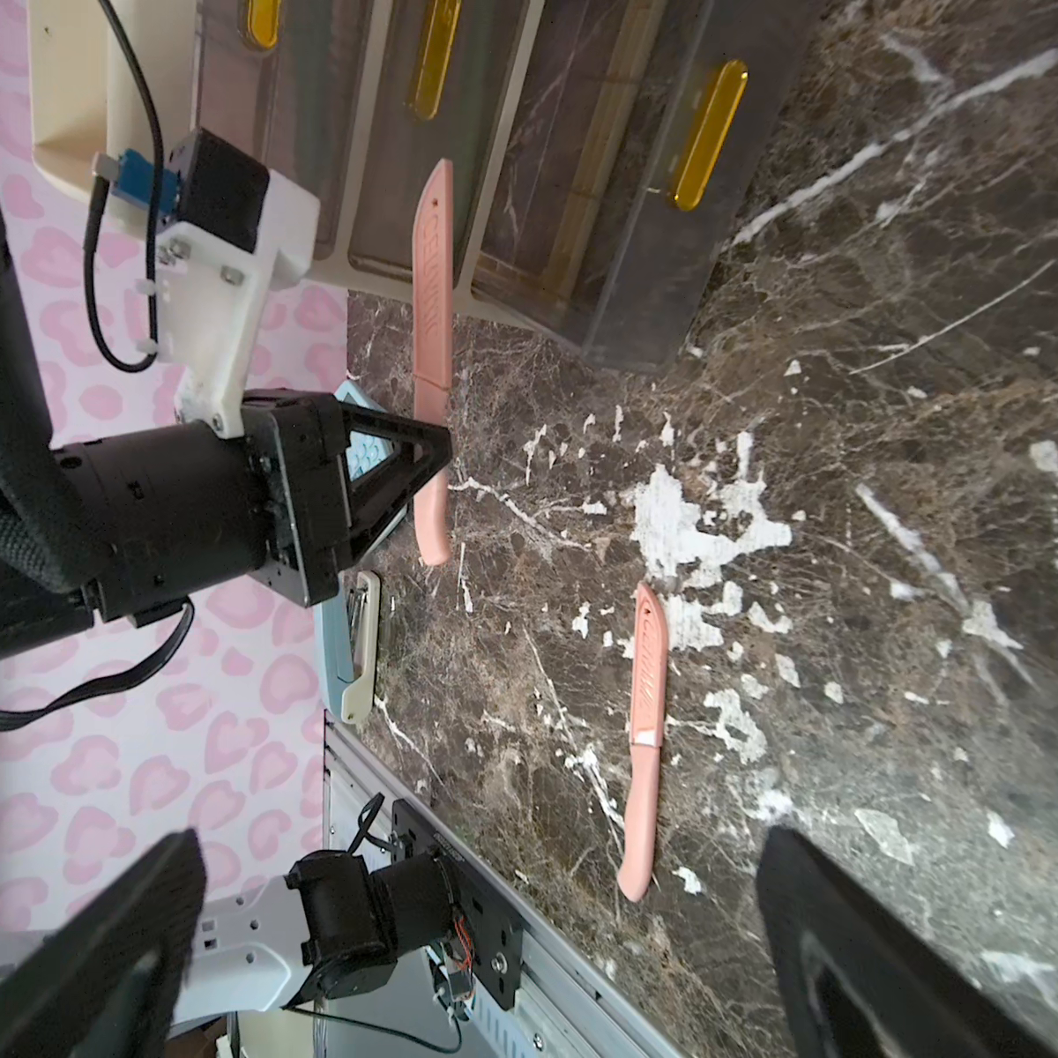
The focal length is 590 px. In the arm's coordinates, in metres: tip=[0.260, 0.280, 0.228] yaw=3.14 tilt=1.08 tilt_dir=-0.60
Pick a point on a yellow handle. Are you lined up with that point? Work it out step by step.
Yellow handle: pixel (726, 85)
Where the gripper would land if it went straight down: (986, 704)
Error right in the image ≈ -0.053 m
Error up in the image ≈ 0.222 m
Image right, in the arm's axes = (cos(yaw), sin(yaw)) = (cos(3.14), sin(3.14)) = (-1.000, 0.002)
Image up, in the arm's axes = (-sin(yaw), cos(yaw)) = (-0.002, -1.000)
Move = error right · image right + error up · image up = -0.053 · (-1.000, 0.002) + 0.222 · (-0.002, -1.000) = (0.053, -0.222) m
Target = tip + move = (0.260, 0.280) + (0.053, -0.222) = (0.313, 0.058) m
Distance to move = √(0.053² + (-0.222)²) = 0.228 m
Lined up (within 0.02 m)? 0.228 ≥ 0.02, so no
